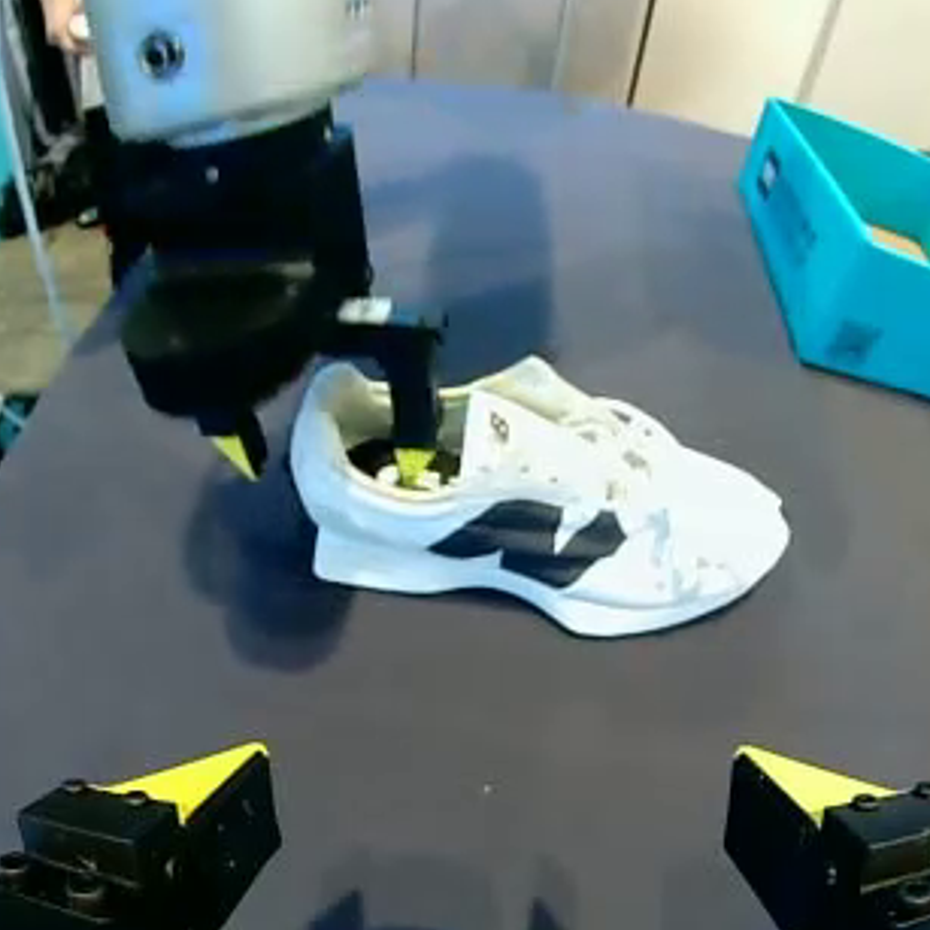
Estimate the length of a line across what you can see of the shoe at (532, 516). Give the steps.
True size ≈ 12.1 cm
Edges: (516, 596), (562, 379)
Size in pixels = √((562 − 516)² + (596 − 379)²) = 222 px
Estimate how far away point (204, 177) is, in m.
0.17
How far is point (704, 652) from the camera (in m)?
0.36
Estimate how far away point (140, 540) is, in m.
0.37
